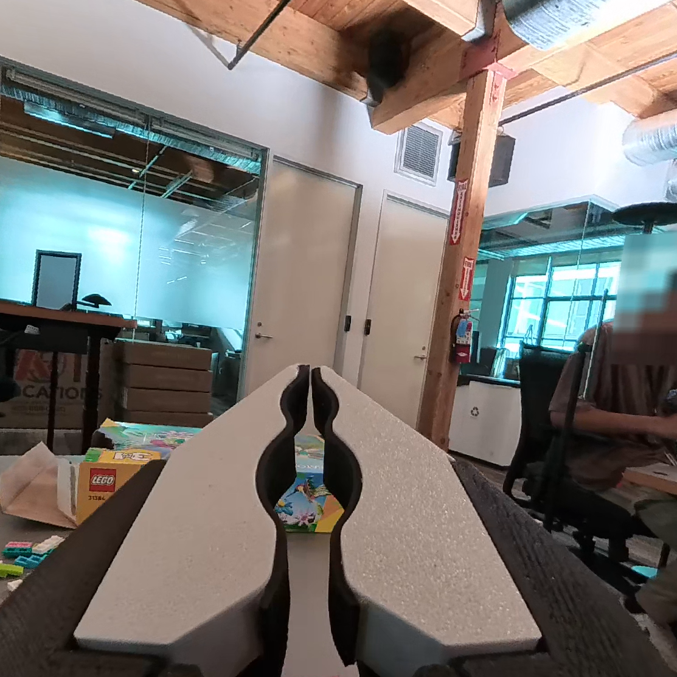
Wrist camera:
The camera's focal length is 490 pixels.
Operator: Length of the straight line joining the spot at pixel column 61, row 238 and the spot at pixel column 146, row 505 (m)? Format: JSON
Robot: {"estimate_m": 4.04}
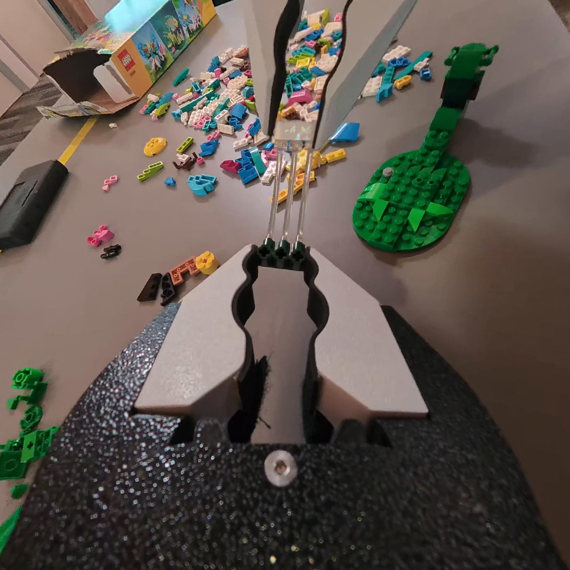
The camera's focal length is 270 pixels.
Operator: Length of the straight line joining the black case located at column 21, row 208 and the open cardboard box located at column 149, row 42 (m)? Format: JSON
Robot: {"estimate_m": 0.32}
